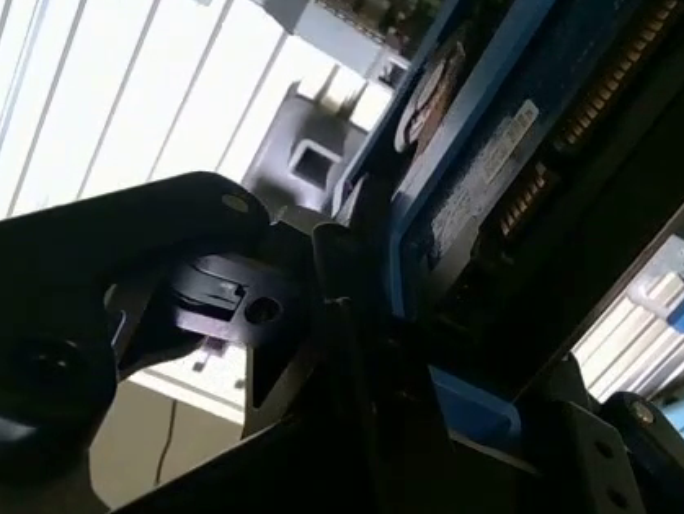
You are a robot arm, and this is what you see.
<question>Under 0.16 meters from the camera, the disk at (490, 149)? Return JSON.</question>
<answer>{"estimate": true}</answer>
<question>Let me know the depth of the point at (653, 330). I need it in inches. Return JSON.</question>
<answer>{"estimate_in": 21.0}</answer>
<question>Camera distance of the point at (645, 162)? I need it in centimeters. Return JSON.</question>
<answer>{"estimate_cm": 9.1}</answer>
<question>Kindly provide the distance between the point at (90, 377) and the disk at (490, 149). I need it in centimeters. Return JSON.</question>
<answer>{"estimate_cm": 7.7}</answer>
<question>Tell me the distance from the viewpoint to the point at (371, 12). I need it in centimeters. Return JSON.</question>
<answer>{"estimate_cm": 39.1}</answer>
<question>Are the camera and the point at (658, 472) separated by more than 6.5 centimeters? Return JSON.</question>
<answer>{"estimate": true}</answer>
